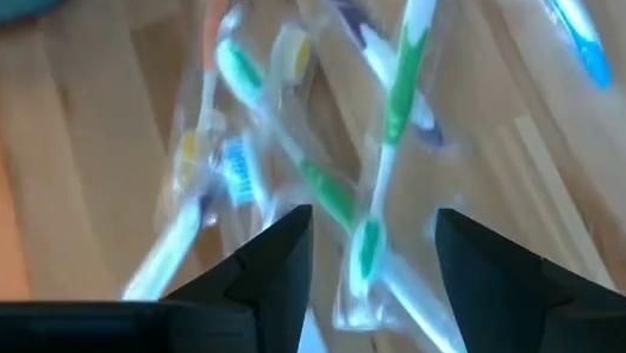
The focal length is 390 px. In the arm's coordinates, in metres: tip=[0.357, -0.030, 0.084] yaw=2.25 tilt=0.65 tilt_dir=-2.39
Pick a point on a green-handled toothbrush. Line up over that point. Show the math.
Green-handled toothbrush: pixel (369, 237)
Going straight down, the gripper lands at: (373, 246)
Offset right in the picture ≈ -0.001 m
Offset up in the picture ≈ 0.003 m
Picture right, in the arm's axes = (cos(yaw), sin(yaw)) = (cos(2.25), sin(2.25)) = (-0.628, 0.778)
Picture up, in the arm's axes = (-sin(yaw), cos(yaw)) = (-0.778, -0.628)
Move = offset right · picture right + offset up · picture up = -0.001 · (-0.628, 0.778) + 0.003 · (-0.778, -0.628) = (-0.002, -0.003) m
Goal = tip + move = (0.357, -0.030) + (-0.002, -0.003) = (0.355, -0.033) m
Length of the move = √((-0.002)² + (-0.003)²) = 0.004 m
Lined up to begin with (within 0.02 m)? 0.004 < 0.02, so yes
